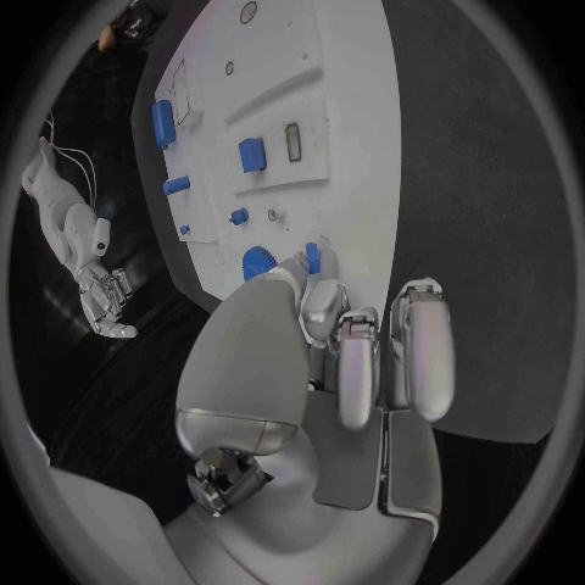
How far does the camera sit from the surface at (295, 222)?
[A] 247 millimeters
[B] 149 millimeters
B
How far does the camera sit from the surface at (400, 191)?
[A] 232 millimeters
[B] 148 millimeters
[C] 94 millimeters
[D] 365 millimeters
C
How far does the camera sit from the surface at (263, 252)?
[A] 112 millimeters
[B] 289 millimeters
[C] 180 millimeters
C
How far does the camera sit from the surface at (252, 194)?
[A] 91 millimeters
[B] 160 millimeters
B
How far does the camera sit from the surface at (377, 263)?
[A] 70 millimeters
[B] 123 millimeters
B
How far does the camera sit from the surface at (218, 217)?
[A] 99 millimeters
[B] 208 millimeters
B
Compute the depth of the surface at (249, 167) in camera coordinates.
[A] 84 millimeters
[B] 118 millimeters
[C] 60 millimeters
B
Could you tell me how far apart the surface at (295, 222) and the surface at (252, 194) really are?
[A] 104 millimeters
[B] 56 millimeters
B
